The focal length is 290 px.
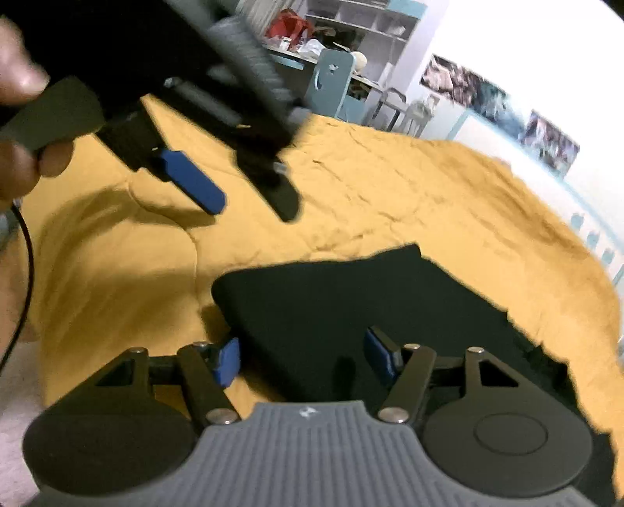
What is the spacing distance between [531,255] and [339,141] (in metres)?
0.895

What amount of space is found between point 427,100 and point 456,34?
676 mm

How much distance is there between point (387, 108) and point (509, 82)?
984 millimetres

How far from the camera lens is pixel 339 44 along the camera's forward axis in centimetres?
213.2

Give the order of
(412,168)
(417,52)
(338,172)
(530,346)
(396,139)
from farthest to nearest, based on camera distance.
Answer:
(417,52)
(396,139)
(412,168)
(338,172)
(530,346)

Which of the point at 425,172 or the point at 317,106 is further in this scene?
the point at 317,106

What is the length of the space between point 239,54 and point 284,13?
304.5 centimetres

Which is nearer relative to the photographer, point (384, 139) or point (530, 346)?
point (530, 346)

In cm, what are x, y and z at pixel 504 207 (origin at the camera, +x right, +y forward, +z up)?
(100.5, 126.7, 29.9)

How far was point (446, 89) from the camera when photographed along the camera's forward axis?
1.783 meters

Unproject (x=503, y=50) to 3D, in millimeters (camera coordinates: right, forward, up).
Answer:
(1419, 1368, 1582)

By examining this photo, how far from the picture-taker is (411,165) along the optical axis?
3.003 feet

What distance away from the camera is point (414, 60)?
5.886 ft

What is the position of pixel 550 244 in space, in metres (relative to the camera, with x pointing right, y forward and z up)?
(1.285, 1.185, 0.107)

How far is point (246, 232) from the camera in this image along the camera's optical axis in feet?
0.820

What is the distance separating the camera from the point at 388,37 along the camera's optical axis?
70.44 inches

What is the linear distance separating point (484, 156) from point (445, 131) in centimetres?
54.6

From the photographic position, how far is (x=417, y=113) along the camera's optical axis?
1.698 metres

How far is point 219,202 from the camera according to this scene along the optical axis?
21.3cm

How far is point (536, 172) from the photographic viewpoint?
4.797 ft

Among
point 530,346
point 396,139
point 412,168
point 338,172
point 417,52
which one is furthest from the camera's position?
point 417,52

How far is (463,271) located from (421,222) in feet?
0.435

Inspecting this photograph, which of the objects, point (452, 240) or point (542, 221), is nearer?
point (452, 240)
